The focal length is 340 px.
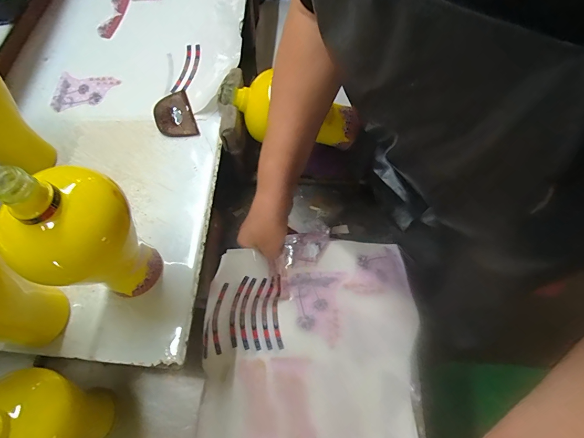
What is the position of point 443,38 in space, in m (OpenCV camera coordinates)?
(0.095, -0.115, 0.223)

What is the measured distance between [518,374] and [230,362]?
0.607 metres

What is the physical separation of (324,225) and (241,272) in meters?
0.137

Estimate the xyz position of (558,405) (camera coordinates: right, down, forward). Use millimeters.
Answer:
(233, 164, 316)

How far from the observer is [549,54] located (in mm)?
189

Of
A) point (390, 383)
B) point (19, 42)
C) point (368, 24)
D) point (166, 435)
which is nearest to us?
point (368, 24)

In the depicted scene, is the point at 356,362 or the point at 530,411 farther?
the point at 356,362

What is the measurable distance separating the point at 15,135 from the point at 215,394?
0.436m

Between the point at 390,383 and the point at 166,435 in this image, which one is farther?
the point at 390,383

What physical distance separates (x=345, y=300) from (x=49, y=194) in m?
0.398

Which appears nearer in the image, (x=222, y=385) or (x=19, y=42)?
(x=222, y=385)

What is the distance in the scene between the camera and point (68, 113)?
515 mm

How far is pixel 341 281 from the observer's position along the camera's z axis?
51.4cm

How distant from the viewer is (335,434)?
455 millimetres

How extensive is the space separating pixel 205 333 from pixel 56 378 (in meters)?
0.179

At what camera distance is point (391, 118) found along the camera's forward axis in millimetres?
320

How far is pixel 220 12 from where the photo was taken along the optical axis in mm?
624

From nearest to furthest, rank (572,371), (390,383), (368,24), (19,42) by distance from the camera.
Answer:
(368,24) → (572,371) → (390,383) → (19,42)

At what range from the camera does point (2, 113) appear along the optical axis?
1.307ft

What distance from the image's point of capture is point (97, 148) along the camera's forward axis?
0.488 meters

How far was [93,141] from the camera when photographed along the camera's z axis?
495 millimetres

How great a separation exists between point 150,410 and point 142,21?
699 mm

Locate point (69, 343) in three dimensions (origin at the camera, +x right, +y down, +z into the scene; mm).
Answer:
(-255, 143, 370)
